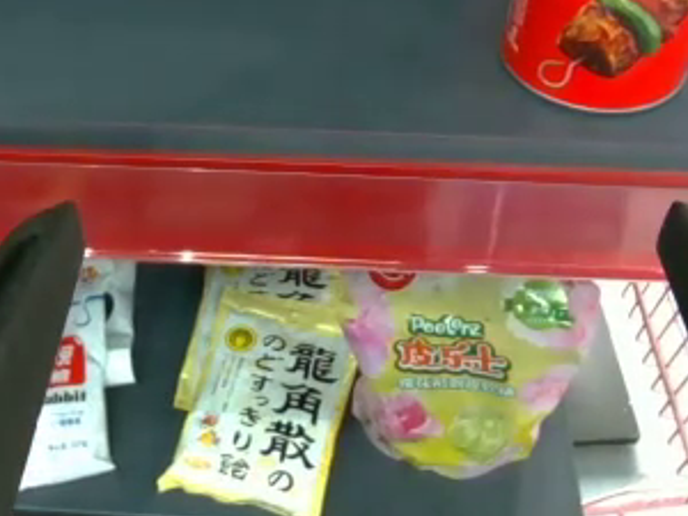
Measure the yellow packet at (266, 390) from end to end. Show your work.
Actual size ≈ 17.5 cm
Endpoints: (238, 502), (289, 305)
Size in the image = √((289 − 238)² + (502 − 305)²) = 203 px
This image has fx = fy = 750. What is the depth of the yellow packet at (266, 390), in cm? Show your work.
Depth = focal length × actual size / size in the image = 750 × 17.5 / 203 = 64.7 cm
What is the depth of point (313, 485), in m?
0.591
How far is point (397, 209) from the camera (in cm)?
25.2
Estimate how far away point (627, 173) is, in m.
0.244
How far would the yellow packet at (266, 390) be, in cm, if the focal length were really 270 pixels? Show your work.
Depth = focal length × actual size / size in the image = 270 × 17.5 / 203 = 23.3 cm
